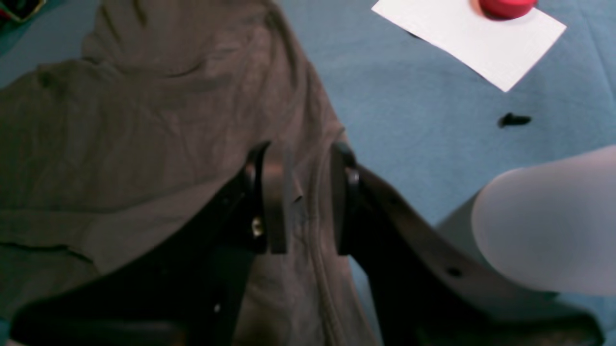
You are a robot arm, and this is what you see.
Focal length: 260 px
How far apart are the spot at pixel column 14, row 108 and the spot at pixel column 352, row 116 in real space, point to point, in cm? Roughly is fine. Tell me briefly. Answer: Straight line: 37 centimetres.
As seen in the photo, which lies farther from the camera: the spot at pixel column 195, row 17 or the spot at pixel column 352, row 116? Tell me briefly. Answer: The spot at pixel column 195, row 17, by depth.
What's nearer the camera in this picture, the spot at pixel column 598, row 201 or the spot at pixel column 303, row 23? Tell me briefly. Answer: Going with the spot at pixel column 598, row 201.
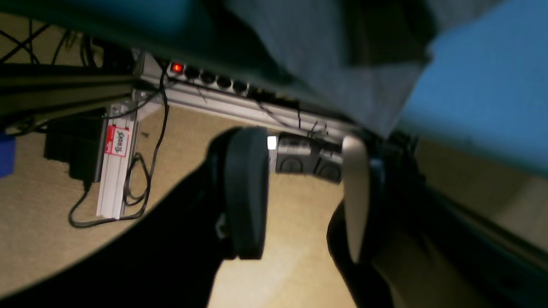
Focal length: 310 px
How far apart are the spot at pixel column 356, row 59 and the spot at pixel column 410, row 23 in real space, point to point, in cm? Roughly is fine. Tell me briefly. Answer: Straight line: 3 centimetres.
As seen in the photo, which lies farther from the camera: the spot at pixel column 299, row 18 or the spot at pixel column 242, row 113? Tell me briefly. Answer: The spot at pixel column 242, row 113, by depth.
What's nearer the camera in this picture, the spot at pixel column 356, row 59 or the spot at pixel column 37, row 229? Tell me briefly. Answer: Going with the spot at pixel column 356, row 59.
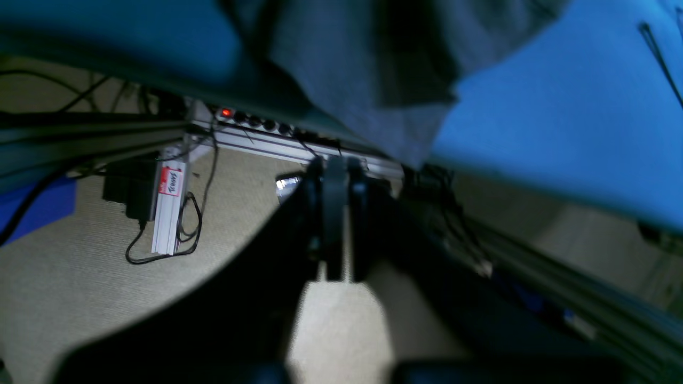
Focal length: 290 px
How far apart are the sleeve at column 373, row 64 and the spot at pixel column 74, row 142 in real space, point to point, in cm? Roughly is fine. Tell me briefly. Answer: Straight line: 34 centimetres.
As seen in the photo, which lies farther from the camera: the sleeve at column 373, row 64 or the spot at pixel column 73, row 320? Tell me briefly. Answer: The spot at pixel column 73, row 320, by depth.
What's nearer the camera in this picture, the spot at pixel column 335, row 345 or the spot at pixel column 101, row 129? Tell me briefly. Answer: Going with the spot at pixel column 101, row 129.
